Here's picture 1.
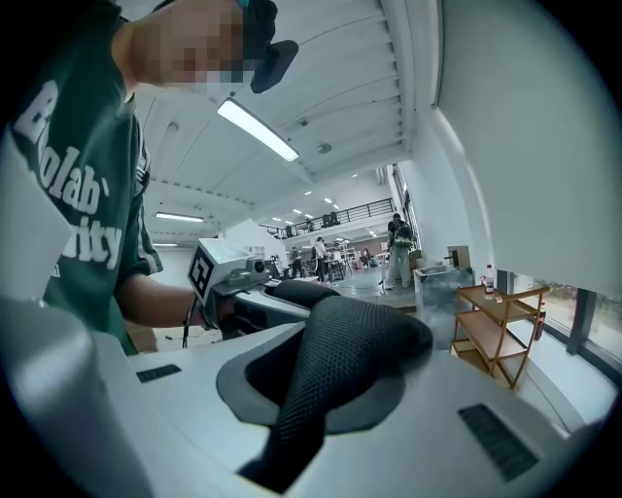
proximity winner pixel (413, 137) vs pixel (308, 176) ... pixel (413, 137)
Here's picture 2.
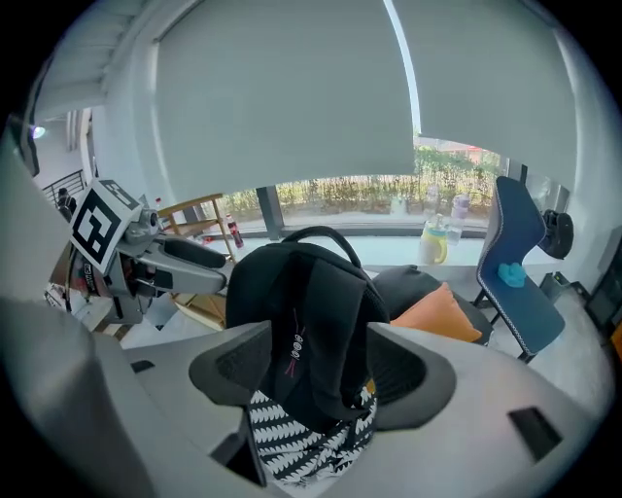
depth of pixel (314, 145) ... 65 cm
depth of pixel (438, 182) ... 75 cm
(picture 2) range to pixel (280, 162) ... 73 cm
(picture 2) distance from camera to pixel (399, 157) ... 58 cm
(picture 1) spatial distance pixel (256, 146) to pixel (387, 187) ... 535 cm
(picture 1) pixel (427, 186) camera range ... 203 cm
